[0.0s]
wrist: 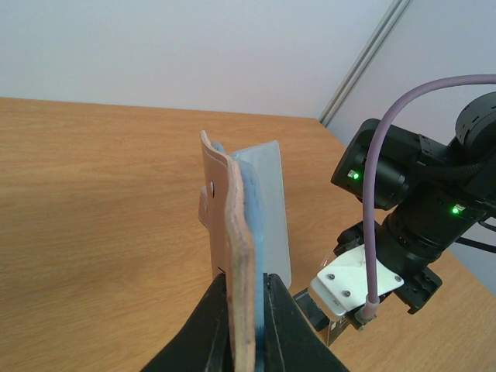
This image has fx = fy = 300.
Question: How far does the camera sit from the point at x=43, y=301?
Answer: 29.2 cm.

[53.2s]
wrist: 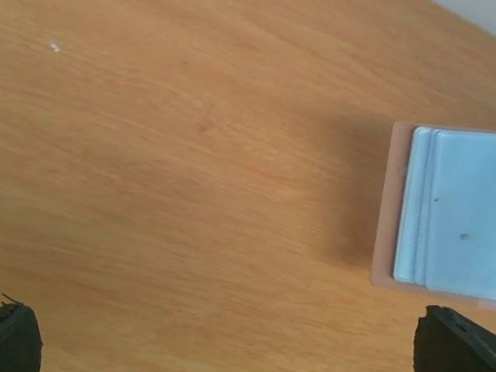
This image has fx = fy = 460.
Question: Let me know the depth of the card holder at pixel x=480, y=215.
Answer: 26.2 cm.

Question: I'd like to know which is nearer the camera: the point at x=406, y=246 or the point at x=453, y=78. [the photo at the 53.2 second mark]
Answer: The point at x=406, y=246.

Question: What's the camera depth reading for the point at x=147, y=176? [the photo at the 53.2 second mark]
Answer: 27.8 cm.

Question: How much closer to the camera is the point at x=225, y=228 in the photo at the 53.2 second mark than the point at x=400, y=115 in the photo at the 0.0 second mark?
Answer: 49.5 cm.

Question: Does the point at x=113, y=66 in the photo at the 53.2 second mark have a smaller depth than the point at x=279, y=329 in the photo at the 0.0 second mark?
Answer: No.

